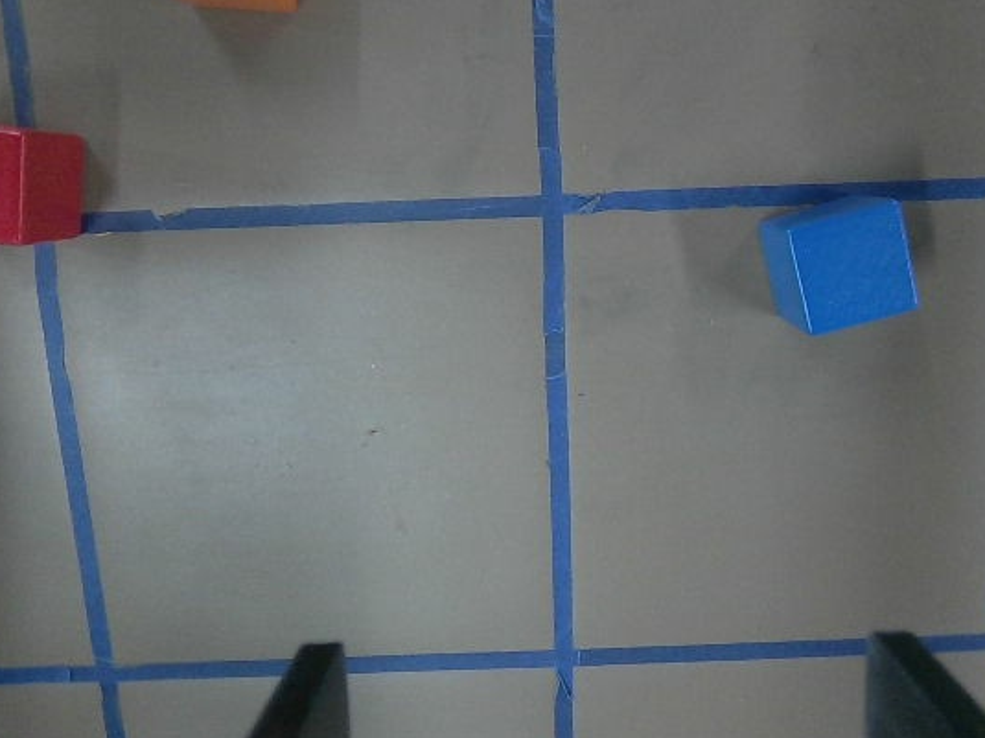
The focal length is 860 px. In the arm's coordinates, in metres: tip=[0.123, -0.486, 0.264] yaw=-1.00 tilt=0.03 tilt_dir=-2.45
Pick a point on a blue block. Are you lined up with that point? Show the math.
Blue block: pixel (838, 254)
Where the gripper would land: (561, 389)
Error right in the picture ≈ 0.118 m
Error up in the picture ≈ 0.067 m
Picture right, in the arm's axes = (cos(yaw), sin(yaw)) = (cos(-1.00), sin(-1.00)) = (0.540, -0.841)
Picture up, in the arm's axes = (-sin(yaw), cos(yaw)) = (0.841, 0.540)
Move = error right × picture right + error up × picture up = 0.118 × (0.540, -0.841) + 0.067 × (0.841, 0.540) = (0.120, -0.063) m
New position = tip + move = (0.123, -0.486) + (0.120, -0.063) = (0.243, -0.549) m
Distance to move = √(0.120² + (-0.063)²) = 0.136 m
Lined up (within 0.02 m)? 0.136 ≥ 0.02, so no
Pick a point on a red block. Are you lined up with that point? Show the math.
Red block: pixel (11, 177)
Where the gripper would land: (561, 389)
Error right in the picture ≈ -0.230 m
Error up in the picture ≈ 0.106 m
Picture right, in the arm's axes = (cos(yaw), sin(yaw)) = (cos(-1.00), sin(-1.00)) = (0.540, -0.841)
Picture up, in the arm's axes = (-sin(yaw), cos(yaw)) = (0.841, 0.540)
Move = error right × picture right + error up × picture up = -0.230 × (0.540, -0.841) + 0.106 × (0.841, 0.540) = (-0.035, 0.251) m
New position = tip + move = (0.123, -0.486) + (-0.035, 0.251) = (0.088, -0.235) m
Distance to move = √((-0.035)² + 0.251²) = 0.253 m
Lined up (within 0.02 m)? 0.253 ≥ 0.02, so no
